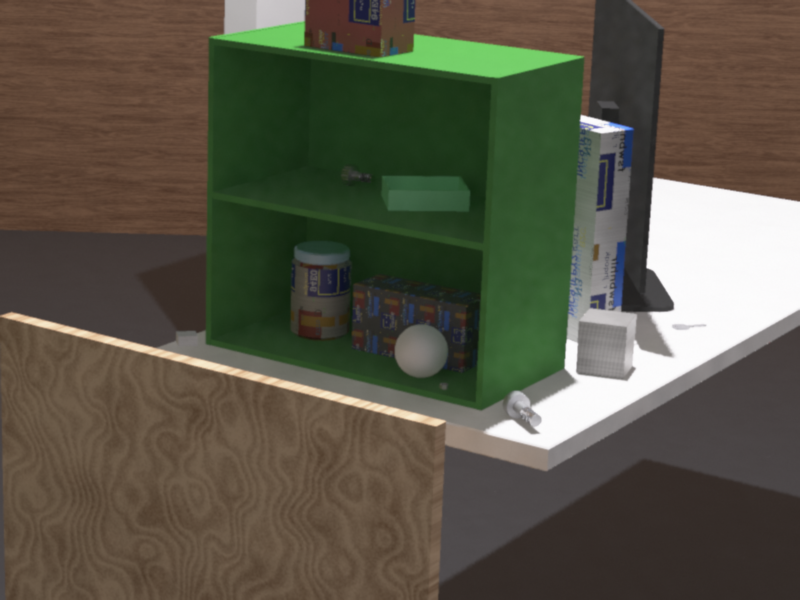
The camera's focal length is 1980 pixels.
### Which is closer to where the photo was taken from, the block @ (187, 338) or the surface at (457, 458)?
block @ (187, 338)

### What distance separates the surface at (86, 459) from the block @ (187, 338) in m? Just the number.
0.33

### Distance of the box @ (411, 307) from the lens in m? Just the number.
2.54

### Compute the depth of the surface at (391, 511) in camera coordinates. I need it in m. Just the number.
2.09

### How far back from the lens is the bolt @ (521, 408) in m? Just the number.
2.36

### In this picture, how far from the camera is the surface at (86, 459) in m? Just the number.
2.33

